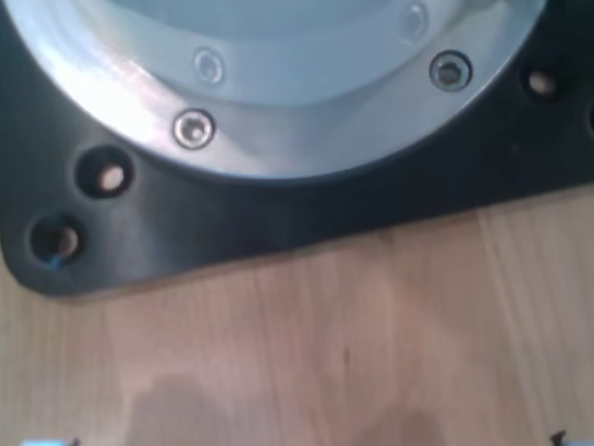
Prompt: What's the camera's distance to point (196, 234)? In cm, please.
Response: 17

Prompt: How far does the pale wooden worktop at (357, 346) lie from the point of view of this shot? In cm, please.
Response: 17

Prompt: What's the z-distance of point (104, 107) from the camera? In cm, please.
Response: 17

Prompt: what's the gap in depth from point (298, 54) to point (176, 445)
In cm, please.
Response: 6

Prompt: Distance from the pale wooden worktop at (357, 346) to point (196, 234)? In cm, please.
Response: 4

